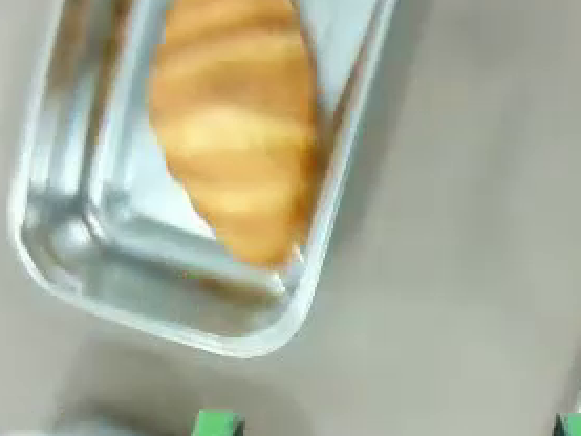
How far from the camera would you say the golden croissant at pixel <235, 91> is?
28.5 cm

Say how much deeper pixel <147, 367> sits than pixel <418, 139>.
4.9 cm

Guess how far pixel <135, 359> is from the lens.
37.1 cm

